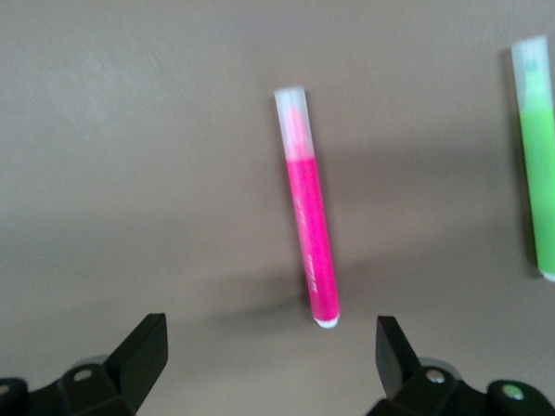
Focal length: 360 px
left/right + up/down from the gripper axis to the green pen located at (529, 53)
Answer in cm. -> 12.9 right / 12.9 up
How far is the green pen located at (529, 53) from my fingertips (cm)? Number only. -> 18.5
